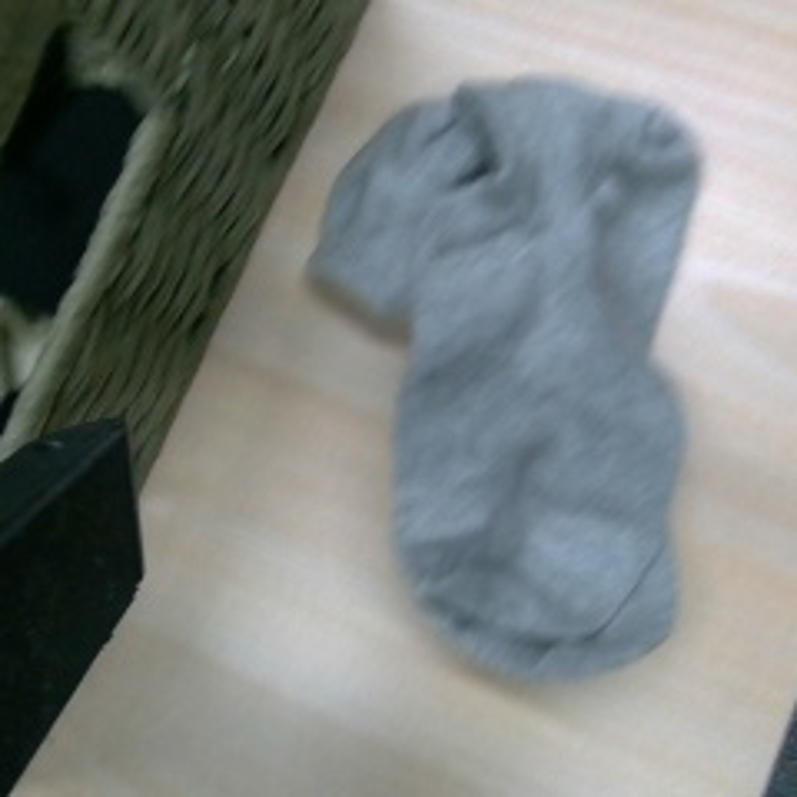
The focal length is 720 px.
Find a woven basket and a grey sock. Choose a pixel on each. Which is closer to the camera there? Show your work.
Woven basket: pixel (190, 200), depth ≈ 16.2 cm
Grey sock: pixel (529, 363), depth ≈ 19.7 cm
Comparison: 16.2 < 19.7
Closer to the camera: woven basket
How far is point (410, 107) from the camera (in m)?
0.20
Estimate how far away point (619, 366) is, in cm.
19.5
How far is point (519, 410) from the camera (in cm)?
19.6
